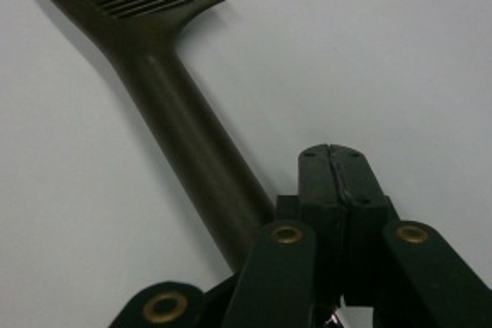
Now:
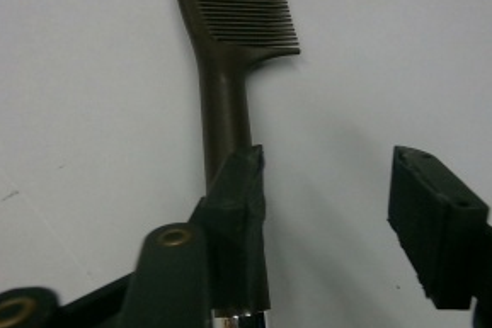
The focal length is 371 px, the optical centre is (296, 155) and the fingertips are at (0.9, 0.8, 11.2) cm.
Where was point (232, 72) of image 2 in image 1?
[157, 48]
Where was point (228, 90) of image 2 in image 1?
[163, 70]
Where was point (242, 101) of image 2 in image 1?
[185, 77]
